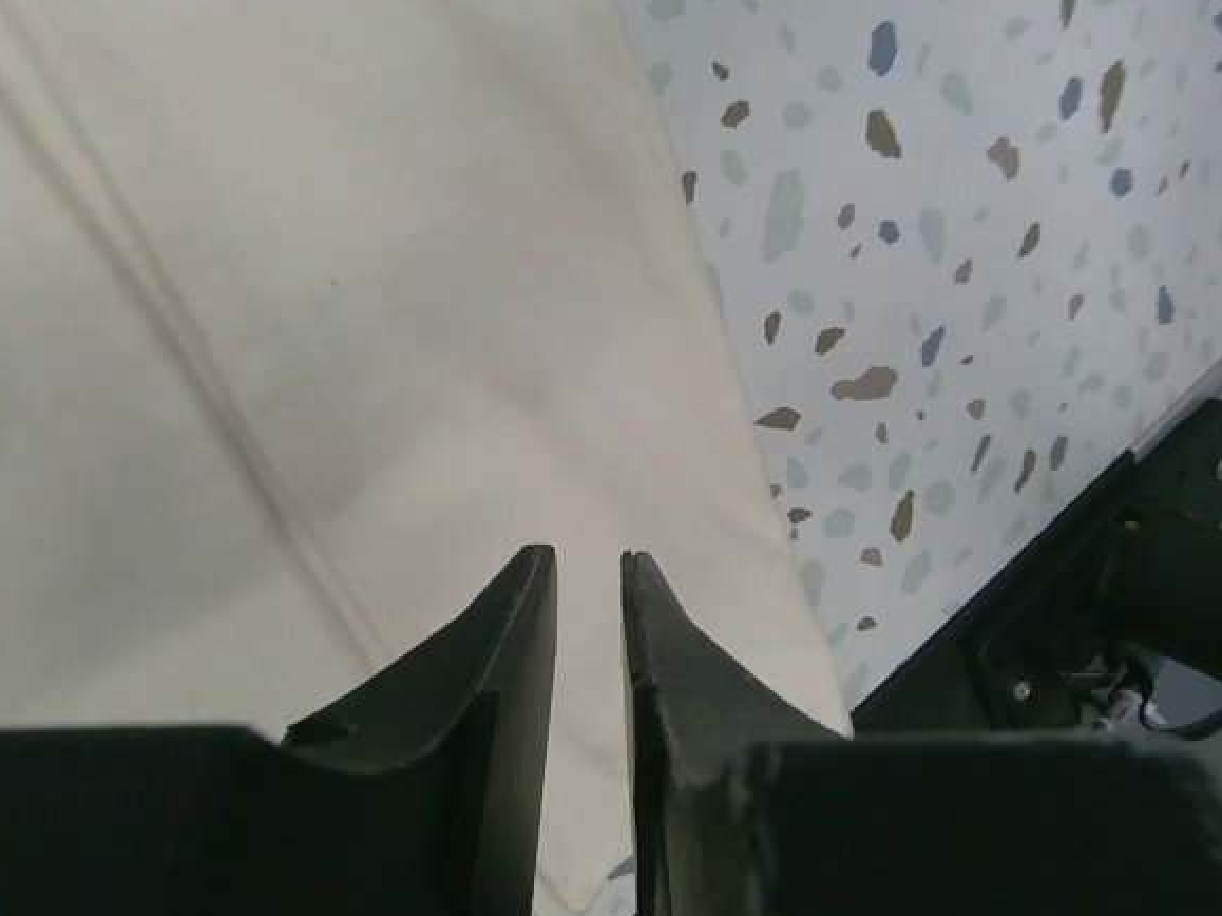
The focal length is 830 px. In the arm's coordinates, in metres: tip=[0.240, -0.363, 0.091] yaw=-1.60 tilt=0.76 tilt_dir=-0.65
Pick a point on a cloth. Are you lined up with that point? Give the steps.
Cloth: pixel (330, 313)
Where the gripper would land, going straight down: (452, 456)
Gap right in the picture: about -0.028 m
Gap up in the picture: about 0.039 m
Picture right, in the arm's axes = (cos(yaw), sin(yaw)) = (cos(-1.60), sin(-1.60)) = (-0.029, -1.000)
Picture up, in the arm's axes = (-sin(yaw), cos(yaw)) = (1.000, -0.029)
Move = gap right * picture right + gap up * picture up = -0.028 * (-0.029, -1.000) + 0.039 * (1.000, -0.029) = (0.040, 0.027) m
Target = tip + move = (0.240, -0.363) + (0.040, 0.027) = (0.280, -0.336) m
Distance to move = sqrt(0.040^2 + 0.027^2) = 0.048 m
Lined up (within 0.02 m)? 0.048 >= 0.02, so no
